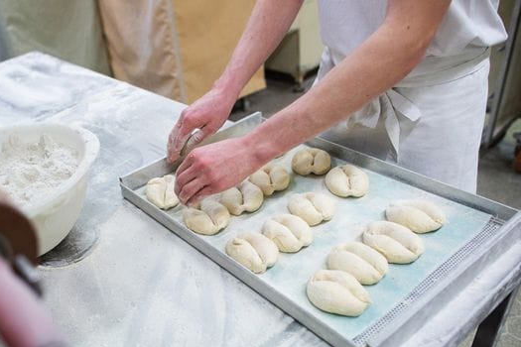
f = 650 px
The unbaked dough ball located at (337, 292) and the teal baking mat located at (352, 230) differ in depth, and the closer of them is the unbaked dough ball.
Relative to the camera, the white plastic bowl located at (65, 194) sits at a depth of 90.7 centimeters.
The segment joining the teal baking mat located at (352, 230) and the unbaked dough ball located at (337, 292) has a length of 17.4 centimeters.
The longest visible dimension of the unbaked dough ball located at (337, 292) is 8.7 centimeters.
